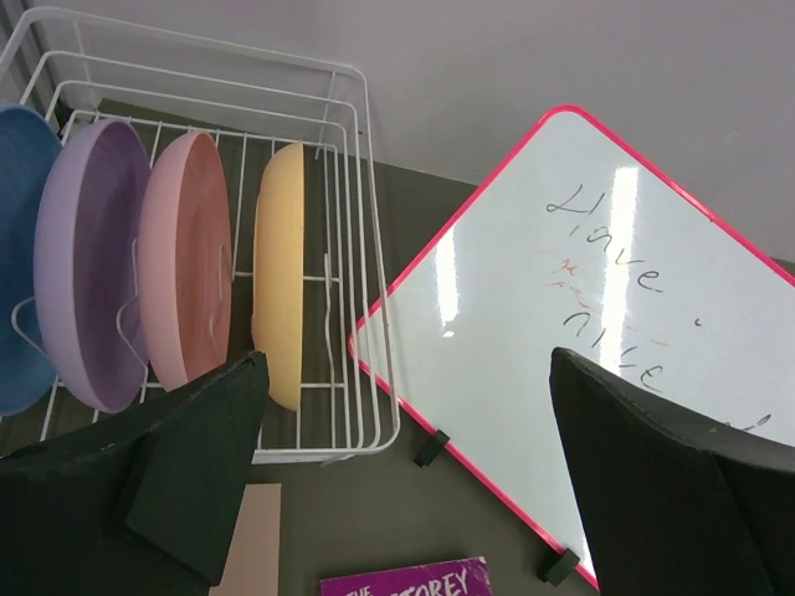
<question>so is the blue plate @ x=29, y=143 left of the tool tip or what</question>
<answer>yep</answer>
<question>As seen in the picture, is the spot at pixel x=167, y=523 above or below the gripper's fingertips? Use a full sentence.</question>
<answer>The spot at pixel x=167, y=523 appears below the gripper's fingertips in the picture.</answer>
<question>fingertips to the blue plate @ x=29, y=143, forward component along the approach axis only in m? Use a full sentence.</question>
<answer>Only counting the approach direction, the blue plate @ x=29, y=143 is forward of the fingertip plane by 0.18m.</answer>
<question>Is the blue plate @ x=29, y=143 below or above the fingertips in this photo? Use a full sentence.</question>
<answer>The blue plate @ x=29, y=143 appears above the fingertips in the photo.</answer>
